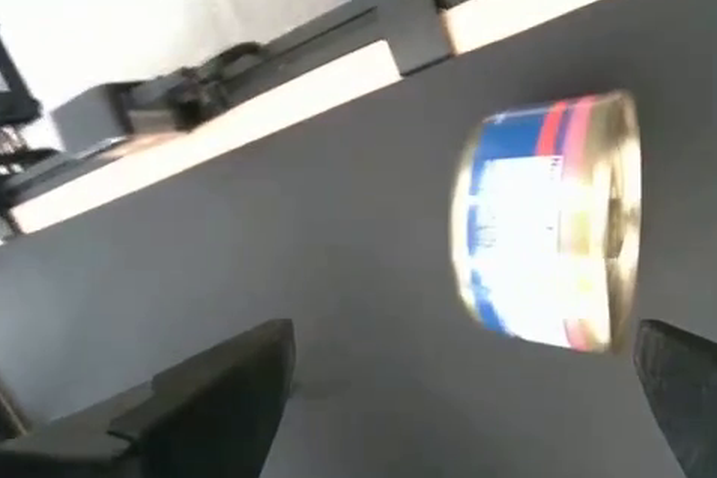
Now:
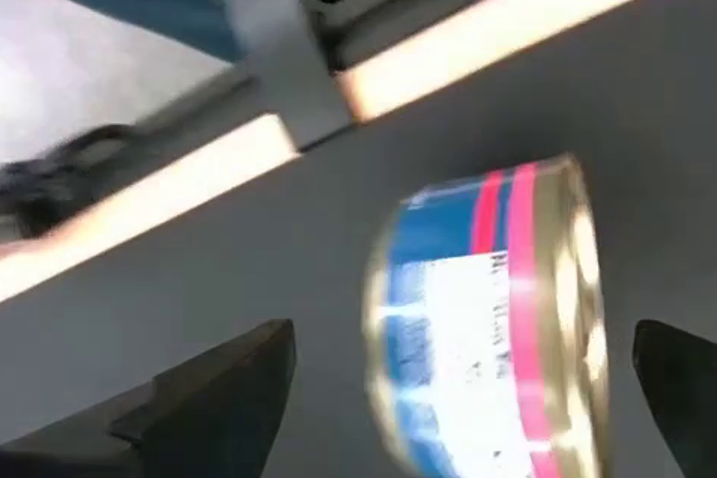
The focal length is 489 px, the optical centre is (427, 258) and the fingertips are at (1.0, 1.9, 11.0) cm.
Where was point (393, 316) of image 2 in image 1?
[474, 202]
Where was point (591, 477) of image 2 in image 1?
[605, 330]
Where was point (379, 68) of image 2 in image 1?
[474, 8]
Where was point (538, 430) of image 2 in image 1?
[570, 304]
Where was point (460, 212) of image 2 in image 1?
[530, 130]
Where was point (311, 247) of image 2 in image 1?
[406, 155]
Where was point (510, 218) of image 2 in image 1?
[565, 139]
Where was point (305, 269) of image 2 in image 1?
[401, 172]
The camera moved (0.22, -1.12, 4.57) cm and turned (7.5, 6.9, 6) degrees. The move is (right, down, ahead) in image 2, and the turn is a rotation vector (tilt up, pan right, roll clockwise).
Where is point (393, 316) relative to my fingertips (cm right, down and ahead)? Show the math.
Same point in image 1: (474, 202)
Lens distortion: small
Corrected for the turn = (474, 202) rotated by (-7.5, -6.9, -6) degrees = (412, 265)
Disparity in y = 265 - 316 = -51 px
Pixels from centre = 265 - 258 = 7 px
Depth = (focal length * move down - pixels from centre * move ahead) / disparity = (489 * (-1.12) - 7 * 4.57) / (-51) = (-547.68 - 31.99) / (-51) = -579.67 / (-51) = 11.4 cm
Right of the camera = (x - centre x) * depth / focal length = (393 - 427) * 11.4 / 489 = -0.8 cm
Down from the camera = (y - centre y) * depth / focal length = (316 - 258) * 11.4 / 489 = 1.4 cm
Offset = (right, down, depth) - fingertips = (-0.8, 1.4, 11.4) - (1.0, 1.9, 11.0) = (-1.8, -0.5, 0.4) cm
If I closed now, would that point be between the fingertips? maybe
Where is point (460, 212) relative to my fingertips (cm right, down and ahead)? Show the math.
Same point in image 1: (530, 130)
Lens distortion: small
Corrected for the turn = (530, 130) rotated by (-7.5, -6.9, -6) degrees = (458, 191)
Disparity in y = 191 - 212 = -21 px
Pixels from centre = 191 - 258 = -67 px
Depth = (focal length * move down - pixels from centre * move ahead) / disparity = (489 * (-1.12) - (-67) * 4.57) / (-21) = (-547.68 - (-306.19)) / (-21) = -241.49 / (-21) = 11.5 cm
Right of the camera = (x - centre x) * depth / focal length = (460 - 427) * 11.5 / 489 = 0.8 cm
Down from the camera = (y - centre y) * depth / focal length = (212 - 258) * 11.5 / 489 = -1.1 cm
Offset = (right, down, depth) - fingertips = (0.8, -1.1, 11.5) - (1.0, 1.9, 11.0) = (-0.2, -3.0, 0.5) cm
If I closed now, would that point be between the fingertips? no
